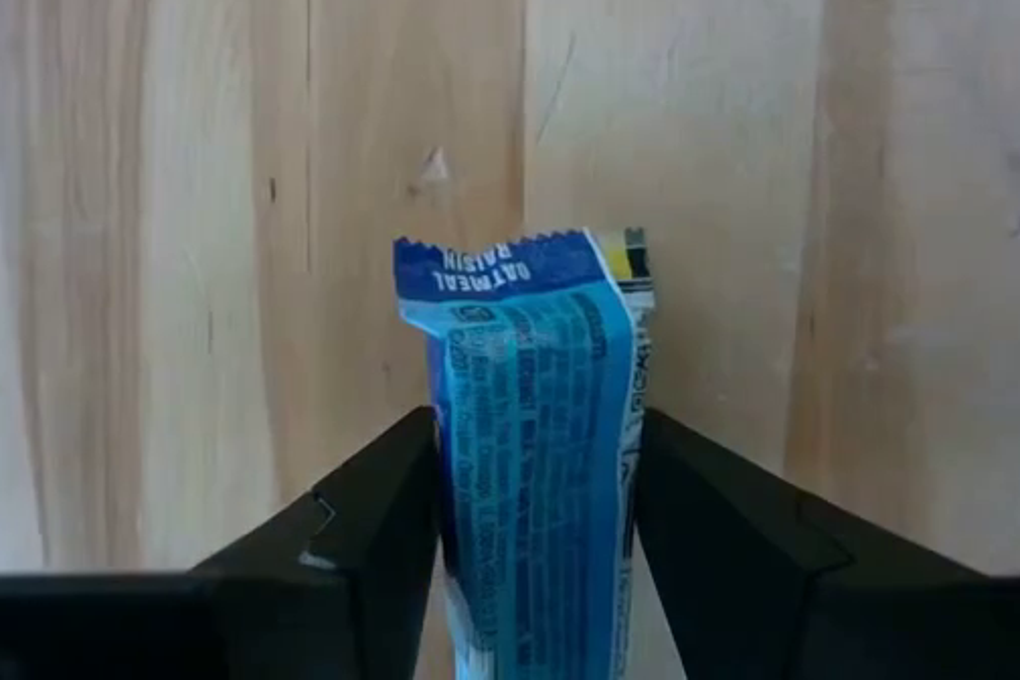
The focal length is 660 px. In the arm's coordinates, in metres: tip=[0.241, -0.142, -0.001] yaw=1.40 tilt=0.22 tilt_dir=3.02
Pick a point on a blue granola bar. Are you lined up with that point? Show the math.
Blue granola bar: at (531, 438)
Where the gripper would land: (538, 436)
Offset right in the image ≈ -0.003 m
Offset up in the image ≈ 0.007 m
Image right, in the arm's axes = (cos(yaw), sin(yaw)) = (cos(1.40), sin(1.40)) = (0.170, 0.985)
Image up, in the arm's axes = (-sin(yaw), cos(yaw)) = (-0.985, 0.170)
Move = offset right × image right + offset up × image up = -0.003 × (0.170, 0.985) + 0.007 × (-0.985, 0.170) = (-0.007, -0.002) m
New position = tip + move = (0.241, -0.142) + (-0.007, -0.002) = (0.234, -0.144) m
Length of the move = √((-0.007)² + (-0.002)²) = 0.007 m
Lined up (within 0.02 m)? 0.007 < 0.02, so yes
